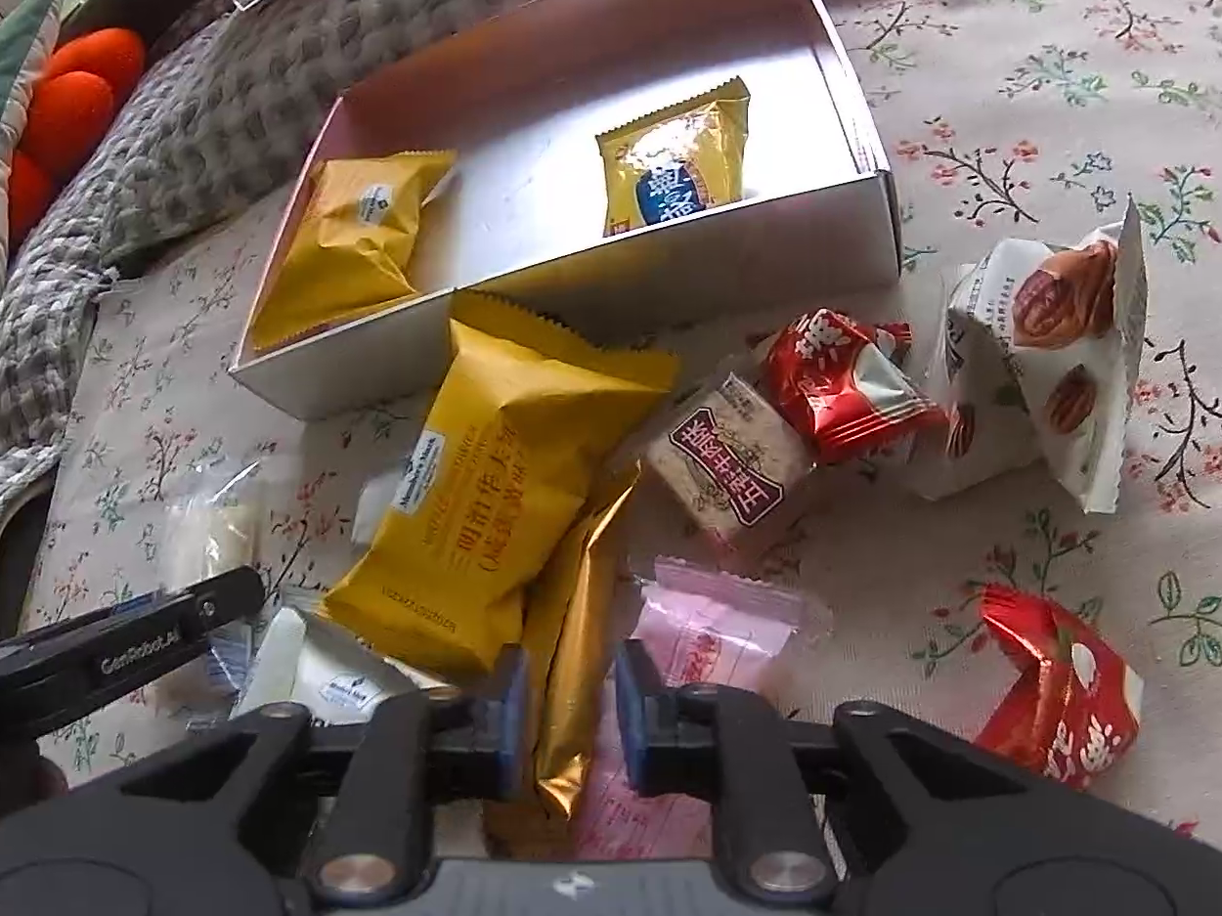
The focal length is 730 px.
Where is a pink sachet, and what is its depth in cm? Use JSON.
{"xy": [720, 629], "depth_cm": 15.5}
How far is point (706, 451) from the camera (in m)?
0.187
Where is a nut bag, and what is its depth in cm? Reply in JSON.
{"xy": [530, 408], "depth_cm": 19.4}
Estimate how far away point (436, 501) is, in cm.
19.2
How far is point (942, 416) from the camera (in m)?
0.159
